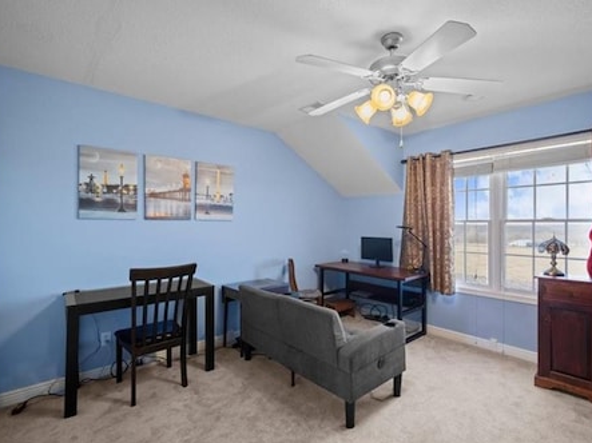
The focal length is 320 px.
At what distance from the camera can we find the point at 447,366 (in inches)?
116

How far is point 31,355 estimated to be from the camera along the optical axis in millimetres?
2762

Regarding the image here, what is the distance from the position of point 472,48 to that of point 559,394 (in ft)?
8.91

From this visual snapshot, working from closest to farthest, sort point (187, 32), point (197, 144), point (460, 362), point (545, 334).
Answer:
point (187, 32), point (545, 334), point (460, 362), point (197, 144)

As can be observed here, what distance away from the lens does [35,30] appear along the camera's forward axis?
214 centimetres

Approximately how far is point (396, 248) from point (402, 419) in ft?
7.87

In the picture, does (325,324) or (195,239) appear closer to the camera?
(325,324)

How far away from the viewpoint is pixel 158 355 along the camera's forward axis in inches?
129

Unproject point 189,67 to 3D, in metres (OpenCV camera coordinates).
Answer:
(-0.79, -1.17, 2.55)

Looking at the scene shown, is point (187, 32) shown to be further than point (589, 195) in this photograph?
No

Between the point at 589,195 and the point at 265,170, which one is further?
the point at 265,170

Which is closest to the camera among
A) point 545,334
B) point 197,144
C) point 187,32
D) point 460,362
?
point 187,32

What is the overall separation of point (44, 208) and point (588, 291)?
14.3 feet

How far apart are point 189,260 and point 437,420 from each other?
2.69 metres

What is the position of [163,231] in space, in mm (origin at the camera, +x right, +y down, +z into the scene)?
(-1292, 98, 3402)

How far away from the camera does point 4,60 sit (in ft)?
8.49

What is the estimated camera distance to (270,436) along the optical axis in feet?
6.88

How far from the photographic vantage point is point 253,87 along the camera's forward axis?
2.87 meters

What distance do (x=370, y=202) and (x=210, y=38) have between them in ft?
10.2

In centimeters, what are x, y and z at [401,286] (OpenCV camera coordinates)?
(124, 74, 363)

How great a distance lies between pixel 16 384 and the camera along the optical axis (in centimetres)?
270

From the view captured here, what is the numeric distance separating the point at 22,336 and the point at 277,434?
2.12 meters

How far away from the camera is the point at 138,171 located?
325 cm
